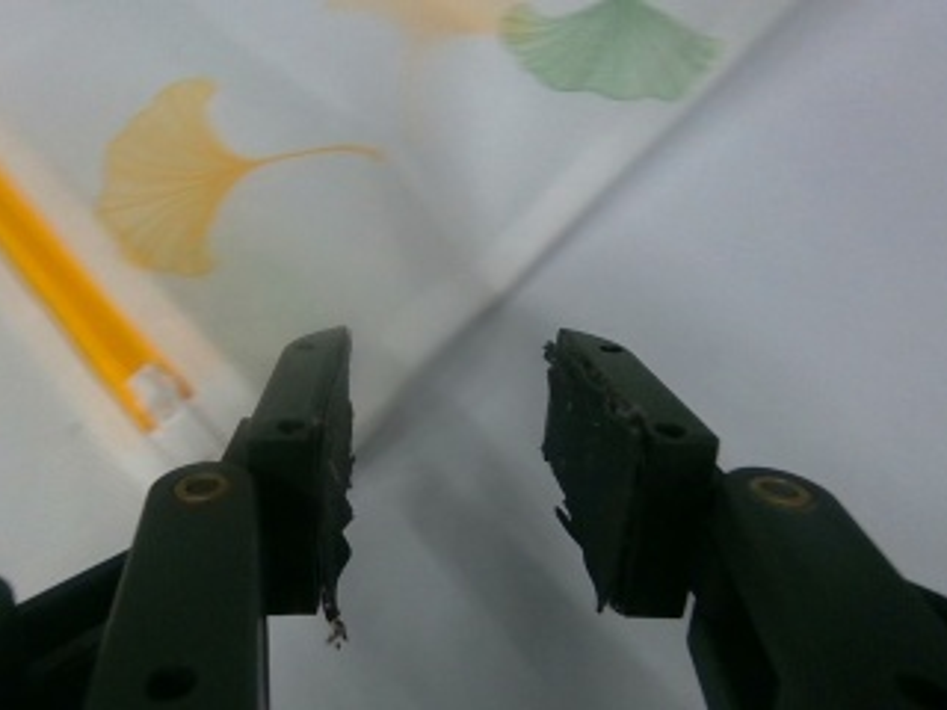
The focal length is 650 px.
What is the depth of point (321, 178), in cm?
16.3
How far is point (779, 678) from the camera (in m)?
0.051
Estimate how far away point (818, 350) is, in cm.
15.2
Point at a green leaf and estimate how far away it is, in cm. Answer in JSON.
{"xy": [617, 51], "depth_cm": 17.7}
